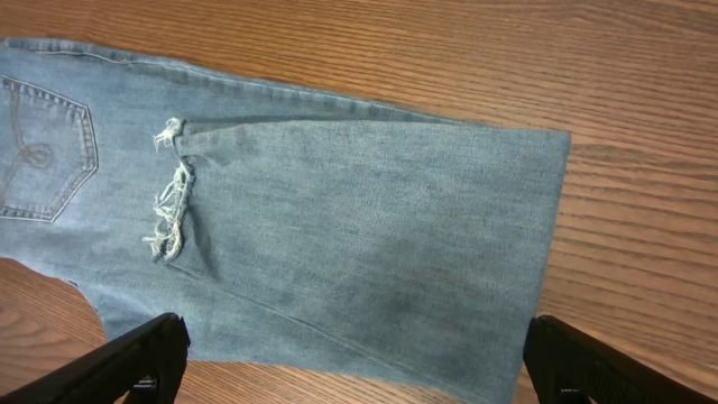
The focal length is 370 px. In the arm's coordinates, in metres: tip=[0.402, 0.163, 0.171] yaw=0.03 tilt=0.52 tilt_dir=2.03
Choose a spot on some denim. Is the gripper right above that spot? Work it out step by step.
Denim: at (320, 219)
Where the gripper would land: (413, 258)
Offset right in the picture ≈ -0.073 m
Offset up in the picture ≈ 0.029 m
Picture right, in the arm's axes = (cos(yaw), sin(yaw)) = (cos(0.03), sin(0.03)) = (1.000, 0.030)
Picture up, in the arm's axes = (-sin(yaw), cos(yaw)) = (-0.030, 1.000)
Move = offset right · picture right + offset up · picture up = -0.073 · (1.000, 0.030) + 0.029 · (-0.030, 1.000) = (-0.074, 0.027) m
New position = tip + move = (0.402, 0.163) + (-0.074, 0.027) = (0.328, 0.190) m
Length of the move = √((-0.074)² + 0.027²) = 0.079 m
Lined up (within 0.02 m)? 0.079 ≥ 0.02, so no
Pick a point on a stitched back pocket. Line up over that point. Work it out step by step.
Stitched back pocket: at (48, 150)
Where the gripper would land: (413, 258)
Offset right in the picture ≈ -0.353 m
Offset up in the picture ≈ 0.094 m
Picture right, in the arm's axes = (cos(yaw), sin(yaw)) = (cos(0.03), sin(0.03)) = (1.000, 0.030)
Picture up, in the arm's axes = (-sin(yaw), cos(yaw)) = (-0.030, 1.000)
Move = offset right · picture right + offset up · picture up = -0.353 · (1.000, 0.030) + 0.094 · (-0.030, 1.000) = (-0.356, 0.083) m
New position = tip + move = (0.402, 0.163) + (-0.356, 0.083) = (0.046, 0.246) m
Length of the move = √((-0.356)² + 0.083²) = 0.366 m
Already lined up (within 0.02 m)? 0.366 ≥ 0.02, so no
